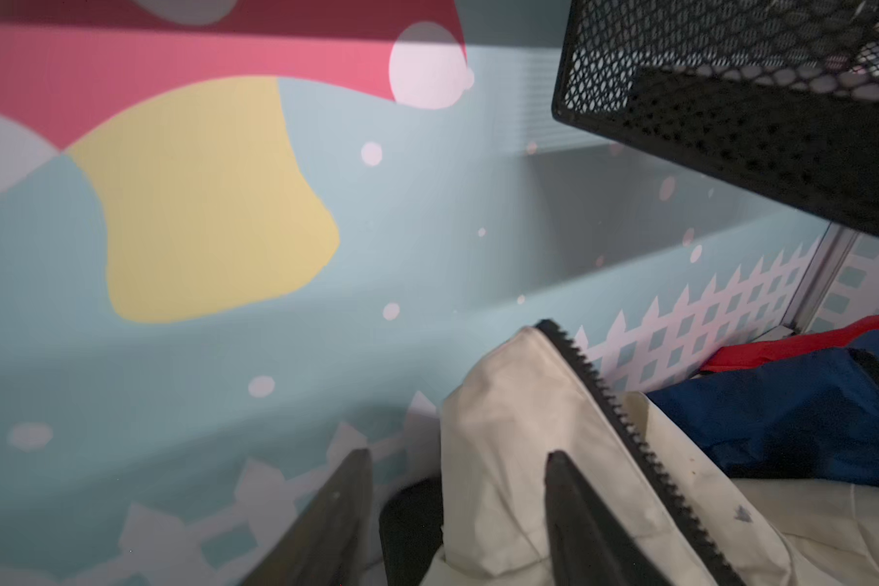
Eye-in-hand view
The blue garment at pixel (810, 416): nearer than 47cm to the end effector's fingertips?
yes
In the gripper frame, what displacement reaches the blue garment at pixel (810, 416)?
26.7cm right; 10.6cm down; 11.5cm forward
